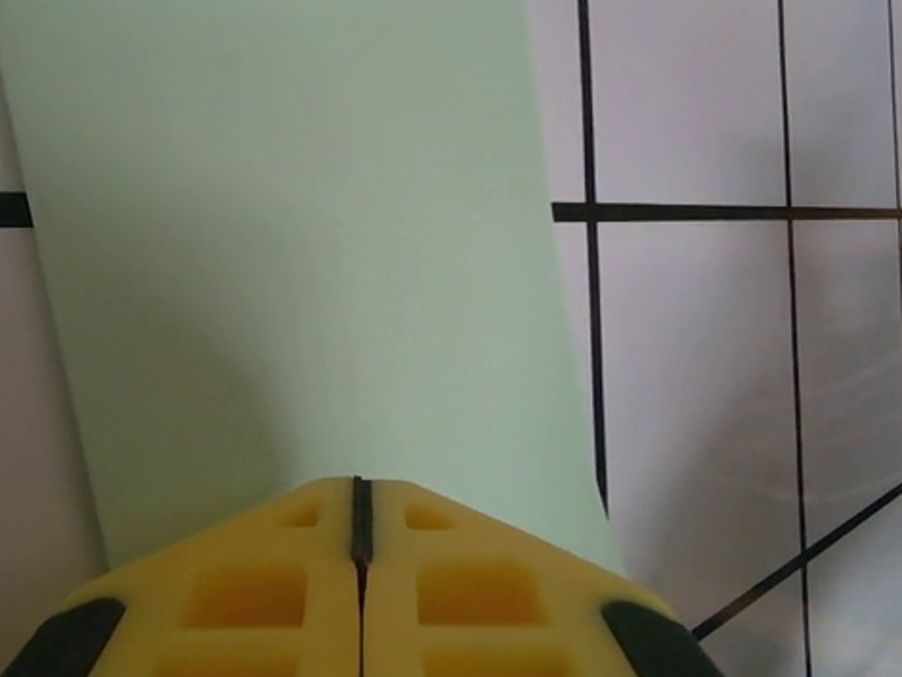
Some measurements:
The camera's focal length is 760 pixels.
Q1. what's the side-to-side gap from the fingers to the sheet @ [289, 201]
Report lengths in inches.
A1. 0.4 left

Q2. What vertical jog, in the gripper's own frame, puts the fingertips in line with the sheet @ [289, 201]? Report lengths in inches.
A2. 1.1 up

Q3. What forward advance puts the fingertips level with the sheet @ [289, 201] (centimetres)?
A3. 3.1

